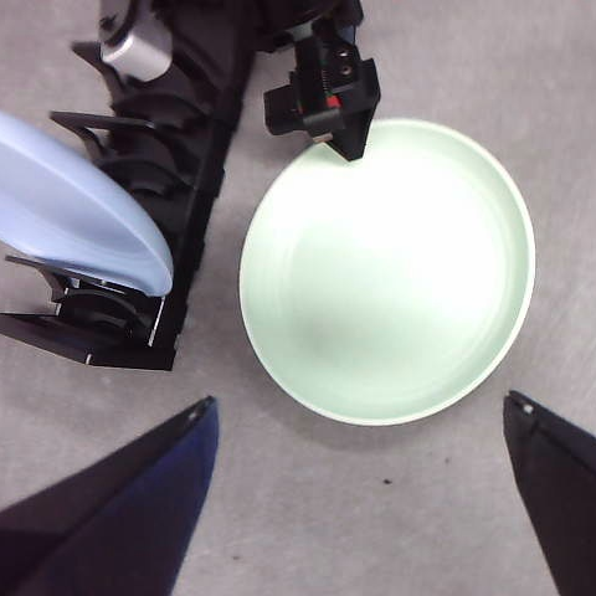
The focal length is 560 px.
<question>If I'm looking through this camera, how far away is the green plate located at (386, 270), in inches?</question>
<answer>15.1 inches</answer>
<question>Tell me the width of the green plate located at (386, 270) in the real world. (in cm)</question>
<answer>20.1 centimetres</answer>
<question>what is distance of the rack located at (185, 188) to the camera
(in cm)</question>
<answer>43.7 centimetres</answer>
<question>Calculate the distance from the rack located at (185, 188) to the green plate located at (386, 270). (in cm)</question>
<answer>17.5 centimetres</answer>
